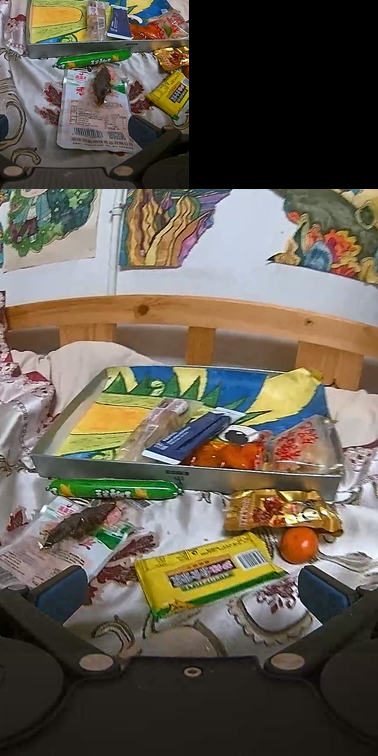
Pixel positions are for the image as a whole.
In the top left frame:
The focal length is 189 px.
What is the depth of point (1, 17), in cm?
31.3
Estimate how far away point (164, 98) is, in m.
0.24
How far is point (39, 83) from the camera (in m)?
0.26
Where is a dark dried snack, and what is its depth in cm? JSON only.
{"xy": [96, 113], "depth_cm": 22.9}
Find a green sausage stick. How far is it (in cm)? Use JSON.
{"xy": [93, 58], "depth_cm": 30.1}
